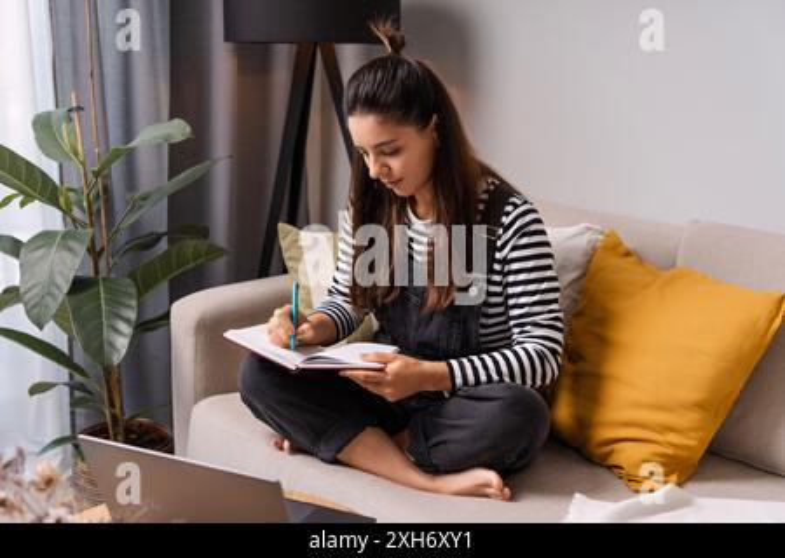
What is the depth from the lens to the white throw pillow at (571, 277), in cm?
197.0
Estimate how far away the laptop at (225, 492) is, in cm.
133.7
